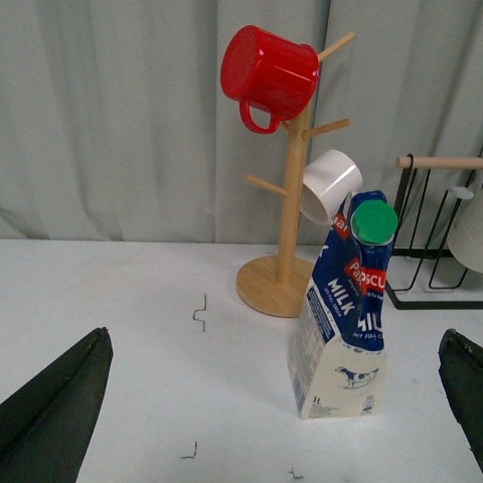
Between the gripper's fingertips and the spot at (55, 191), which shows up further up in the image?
the spot at (55, 191)
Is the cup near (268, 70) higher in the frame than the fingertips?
yes
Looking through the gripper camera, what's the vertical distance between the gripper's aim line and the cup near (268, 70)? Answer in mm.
up 27
